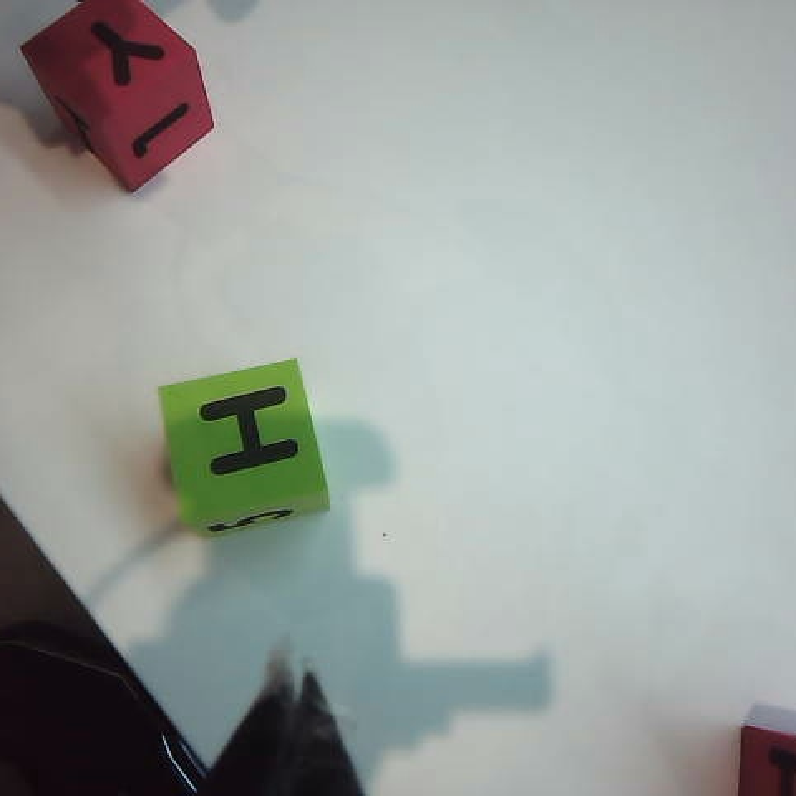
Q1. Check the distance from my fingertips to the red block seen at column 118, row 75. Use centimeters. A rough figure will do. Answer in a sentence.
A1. Right now, the red block seen at column 118, row 75 is 28 cm from the gripper tips.

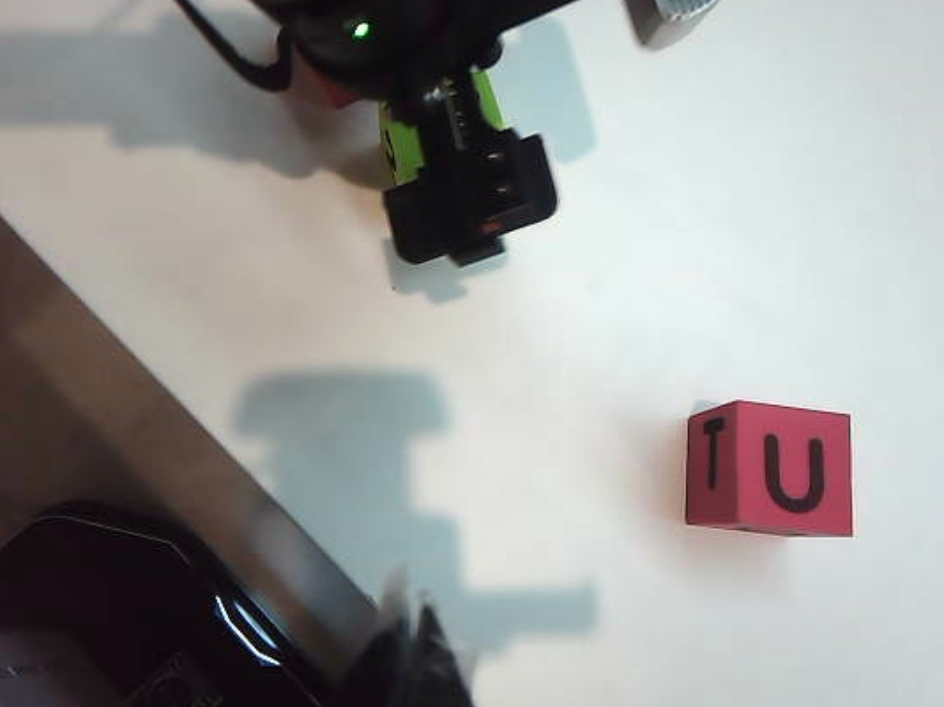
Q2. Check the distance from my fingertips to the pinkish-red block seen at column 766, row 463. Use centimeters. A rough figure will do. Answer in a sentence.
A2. Right now, the pinkish-red block seen at column 766, row 463 is 27 cm from the gripper tips.

